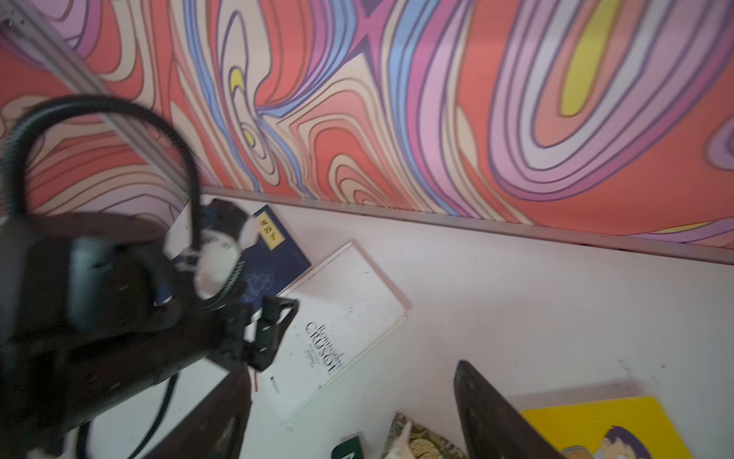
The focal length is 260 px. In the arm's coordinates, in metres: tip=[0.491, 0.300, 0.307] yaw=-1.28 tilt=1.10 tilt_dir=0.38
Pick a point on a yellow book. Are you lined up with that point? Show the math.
Yellow book: at (603, 425)
Going straight down, the gripper lands at: (396, 414)
Offset right in the image ≈ 0.226 m
Offset up in the image ≈ -0.009 m
Image right, in the arm's axes = (cos(yaw), sin(yaw)) = (cos(-1.28), sin(-1.28)) = (0.287, -0.958)
Image up, in the arm's axes = (-sin(yaw), cos(yaw)) = (0.958, 0.287)
Move = offset right × image right + offset up × image up = 0.226 × (0.287, -0.958) + (-0.009) × (0.958, 0.287) = (0.056, -0.219) m
Target = tip + move = (0.491, 0.300) + (0.056, -0.219) = (0.547, 0.081) m
Distance to move = √(0.056² + (-0.219)²) = 0.226 m
Lined up (within 0.02 m)? 0.226 ≥ 0.02, so no
